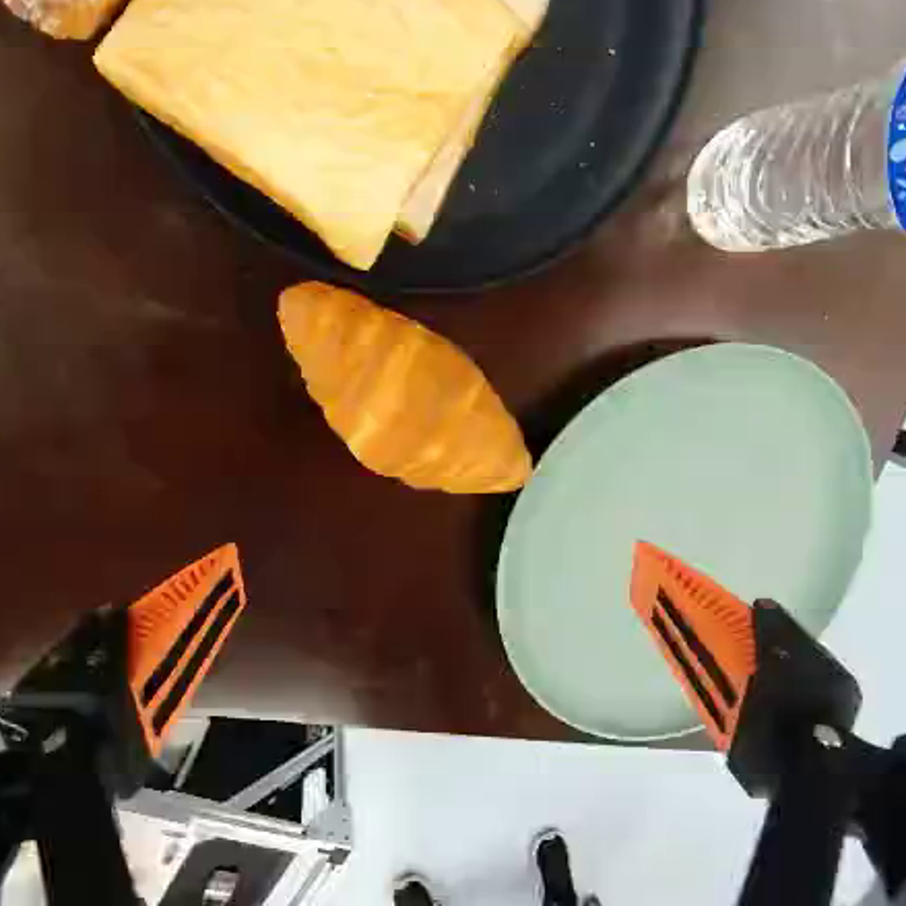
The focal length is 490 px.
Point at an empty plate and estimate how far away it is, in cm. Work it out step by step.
Position in the image: (706, 465)
Endpoints: (518, 673), (847, 398)
Apparent size = √((847 - 518)² + (673 - 398)²) = 429 px
Actual size ≈ 25.3 cm
Distance = focal length × actual size / apparent size = 490 × 25.3 / 429 = 28.9 cm
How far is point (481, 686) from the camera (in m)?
0.304
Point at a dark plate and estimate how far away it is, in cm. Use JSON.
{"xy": [595, 143], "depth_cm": 22.9}
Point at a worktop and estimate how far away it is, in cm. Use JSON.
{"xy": [5, 389], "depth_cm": 20.7}
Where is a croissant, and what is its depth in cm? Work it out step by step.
Position in the image: (405, 389)
Endpoints: (291, 287), (497, 493)
Apparent size = √((497 - 291)² + (493 - 287)²) = 291 px
Actual size ≈ 13.2 cm
Distance = focal length × actual size / apparent size = 490 × 13.2 / 291 = 22.2 cm
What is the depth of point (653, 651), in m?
0.318
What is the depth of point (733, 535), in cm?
31.0
